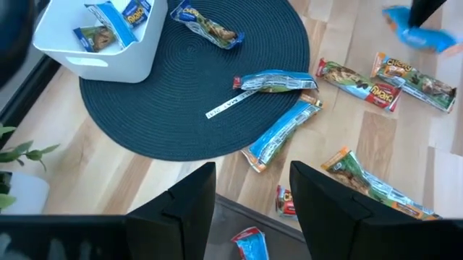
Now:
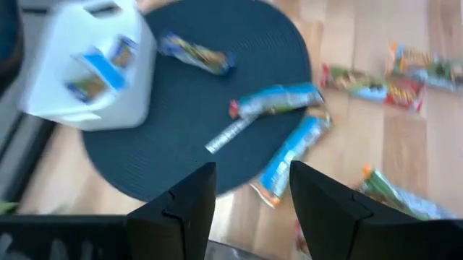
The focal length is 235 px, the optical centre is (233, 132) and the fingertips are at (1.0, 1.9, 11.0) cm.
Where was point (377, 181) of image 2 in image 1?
[351, 161]
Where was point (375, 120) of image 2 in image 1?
[356, 112]
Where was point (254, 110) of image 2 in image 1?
[254, 85]
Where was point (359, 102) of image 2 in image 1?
[346, 95]
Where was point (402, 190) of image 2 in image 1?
[369, 173]
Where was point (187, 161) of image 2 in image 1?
[183, 122]
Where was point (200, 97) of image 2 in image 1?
[203, 66]
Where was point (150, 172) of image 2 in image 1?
[145, 128]
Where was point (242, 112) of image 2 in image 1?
[242, 86]
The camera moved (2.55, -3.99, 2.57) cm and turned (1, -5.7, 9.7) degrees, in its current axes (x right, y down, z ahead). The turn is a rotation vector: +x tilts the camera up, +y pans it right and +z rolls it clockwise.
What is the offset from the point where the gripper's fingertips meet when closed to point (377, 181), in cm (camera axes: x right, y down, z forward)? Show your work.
In image 1: (351, 161)
Lens distortion: small
With the camera's turn undone = (351, 161) rotated by (-1, 5.7, -9.7) degrees = (386, 143)
Disparity in y = 143 - 181 = -38 px
Pixels from centre = 143 - 132 = 11 px
Depth = (focal length * move down - pixels from centre * move ahead) / disparity = (235 * (-3.99) - 11 * 2.57) / (-38) = (-937.65 - 28.27) / (-38) = -965.92 / (-38) = 25.4 cm
Right of the camera ~ 15.8 cm
Down from the camera ~ 5.4 cm
Offset = (right, down, depth) - fingertips = (15.8, 5.4, 25.4) - (1.0, 1.9, 11.0) = (14.8, 3.5, 14.4) cm
Between the fingers? no
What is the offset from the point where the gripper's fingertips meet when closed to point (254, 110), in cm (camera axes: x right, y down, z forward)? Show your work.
In image 1: (254, 85)
Lens distortion: small
With the camera's turn undone = (254, 85) rotated by (-1, 5.7, -9.7) degrees = (270, 84)
Disparity in y = 84 - 110 = -26 px
Pixels from centre = 84 - 132 = -48 px
Depth = (focal length * move down - pixels from centre * move ahead) / disparity = (235 * (-3.99) - (-48) * 2.57) / (-26) = (-937.65 - (-123.36)) / (-26) = -814.29 / (-26) = 31.3 cm
Right of the camera = (x - centre x) * depth / focal length = (254 - 233) * 31.3 / 235 = 2.8 cm
Down from the camera = (y - centre y) * depth / focal length = (110 - 132) * 31.3 / 235 = -2.9 cm
Offset = (right, down, depth) - fingertips = (2.8, -2.9, 31.3) - (1.0, 1.9, 11.0) = (1.8, -4.8, 20.3) cm
Between the fingers? no
